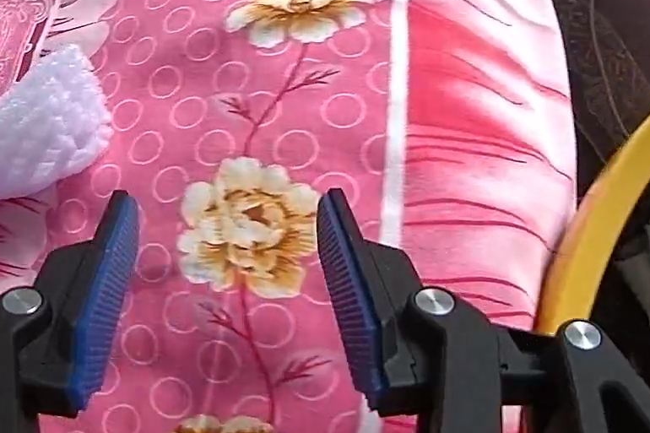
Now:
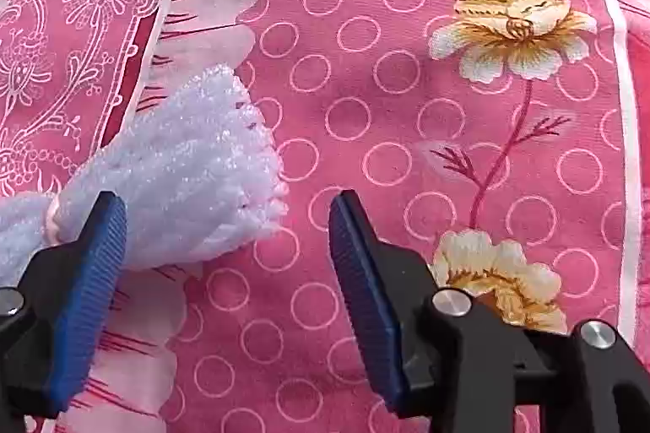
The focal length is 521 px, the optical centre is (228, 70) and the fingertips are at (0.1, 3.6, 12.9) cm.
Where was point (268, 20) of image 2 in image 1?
[119, 16]
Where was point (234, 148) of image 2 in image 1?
[69, 104]
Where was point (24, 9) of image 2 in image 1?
out of view
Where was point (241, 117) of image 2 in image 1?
[81, 83]
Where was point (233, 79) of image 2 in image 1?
[78, 56]
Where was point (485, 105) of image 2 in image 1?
[266, 64]
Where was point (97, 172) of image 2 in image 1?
out of view
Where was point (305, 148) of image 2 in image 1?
[132, 106]
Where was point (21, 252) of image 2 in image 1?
out of view
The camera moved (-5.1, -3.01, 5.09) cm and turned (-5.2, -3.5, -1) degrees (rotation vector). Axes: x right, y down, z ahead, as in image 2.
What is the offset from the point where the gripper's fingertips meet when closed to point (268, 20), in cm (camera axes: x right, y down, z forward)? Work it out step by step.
Same point in image 1: (119, 16)
Lens distortion: small
With the camera's turn undone = (119, 16) rotated by (5.2, 3.5, 1) degrees = (152, -33)
Disparity in x = 152 - 268 = -116 px
Pixels from centre = 152 - 228 = -76 px
Depth = (focal length * move right - pixels from centre * move ahead) / disparity = (521 * (-5.1) - (-76) * 5.09) / (-116) = (-2657.1 - (-386.84)) / (-116) = -2270.26 / (-116) = 19.6 cm
Right of the camera = (x - centre x) * depth / focal length = (268 - 228) * 19.6 / 521 = 1.5 cm
Down from the camera = (y - centre y) * depth / focal length = (20 - 70) * 19.6 / 521 = -1.9 cm
Offset = (right, down, depth) - fingertips = (1.5, -1.9, 19.6) - (0.1, 3.6, 12.9) = (1.4, -5.5, 6.7) cm
Between the fingers? no
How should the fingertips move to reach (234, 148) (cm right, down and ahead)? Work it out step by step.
Same point in image 1: (69, 104)
Lens distortion: small
With the camera's turn undone = (69, 104) rotated by (5.2, 3.5, 1) degrees = (103, 54)
Disparity in x = 103 - 234 = -131 px
Pixels from centre = 103 - 228 = -125 px
Depth = (focal length * move right - pixels from centre * move ahead) / disparity = (521 * (-5.1) - (-125) * 5.09) / (-131) = (-2657.1 - (-636.25)) / (-131) = -2020.85 / (-131) = 15.4 cm
Right of the camera = (x - centre x) * depth / focal length = (234 - 228) * 15.4 / 521 = 0.2 cm
Down from the camera = (y - centre y) * depth / focal length = (148 - 70) * 15.4 / 521 = 2.3 cm
Offset = (right, down, depth) - fingertips = (0.2, 2.3, 15.4) - (0.1, 3.6, 12.9) = (0.1, -1.3, 2.5) cm
Between the fingers? no
